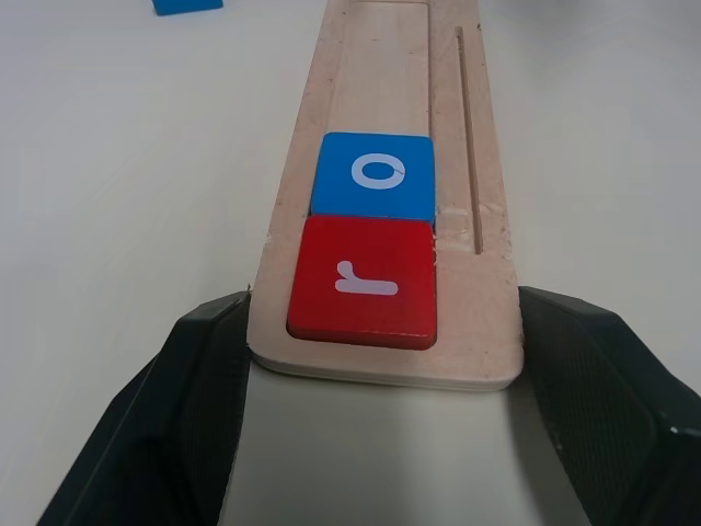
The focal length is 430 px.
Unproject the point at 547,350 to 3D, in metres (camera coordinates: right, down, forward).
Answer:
(0.040, 0.017, 0.086)

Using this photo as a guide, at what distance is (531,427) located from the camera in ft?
0.308

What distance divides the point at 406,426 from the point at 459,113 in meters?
0.100

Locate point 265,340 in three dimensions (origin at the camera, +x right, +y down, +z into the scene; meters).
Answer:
(-0.019, 0.016, 0.095)

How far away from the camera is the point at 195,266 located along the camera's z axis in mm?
116

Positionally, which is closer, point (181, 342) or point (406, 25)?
point (181, 342)

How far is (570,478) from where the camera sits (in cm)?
7.7

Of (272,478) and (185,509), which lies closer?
(185,509)

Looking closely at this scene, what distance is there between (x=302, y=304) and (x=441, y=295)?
0.032m

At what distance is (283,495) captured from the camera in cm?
8.6

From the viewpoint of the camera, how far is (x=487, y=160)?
0.129 m

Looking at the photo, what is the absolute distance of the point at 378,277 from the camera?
0.098 metres

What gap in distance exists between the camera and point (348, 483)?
0.287 ft

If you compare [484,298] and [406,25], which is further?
[406,25]

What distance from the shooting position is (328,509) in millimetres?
85

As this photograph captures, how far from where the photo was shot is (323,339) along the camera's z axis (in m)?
0.093

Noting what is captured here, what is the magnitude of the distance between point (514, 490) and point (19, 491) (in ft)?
0.332

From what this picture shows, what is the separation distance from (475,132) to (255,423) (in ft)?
0.348

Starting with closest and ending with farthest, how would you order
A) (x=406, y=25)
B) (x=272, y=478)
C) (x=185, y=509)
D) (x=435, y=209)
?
(x=185, y=509), (x=272, y=478), (x=435, y=209), (x=406, y=25)

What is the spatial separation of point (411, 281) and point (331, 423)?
0.036 m

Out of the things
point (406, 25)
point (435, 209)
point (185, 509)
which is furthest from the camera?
point (406, 25)

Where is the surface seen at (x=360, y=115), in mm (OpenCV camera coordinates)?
(3, -50, 142)

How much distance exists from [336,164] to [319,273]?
3.6cm
